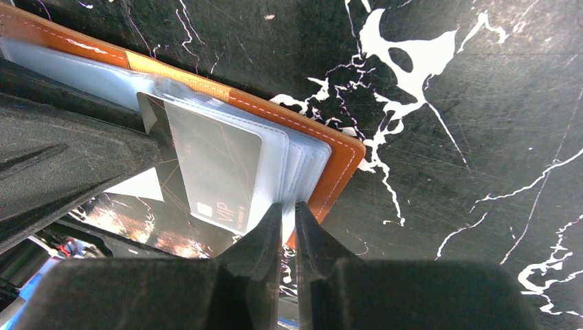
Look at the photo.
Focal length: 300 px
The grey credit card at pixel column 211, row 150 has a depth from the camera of 0.13 metres.
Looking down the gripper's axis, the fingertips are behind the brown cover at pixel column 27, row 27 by 0.04 metres.
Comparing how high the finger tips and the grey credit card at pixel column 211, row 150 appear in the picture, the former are lower.
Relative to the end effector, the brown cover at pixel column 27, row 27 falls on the left.
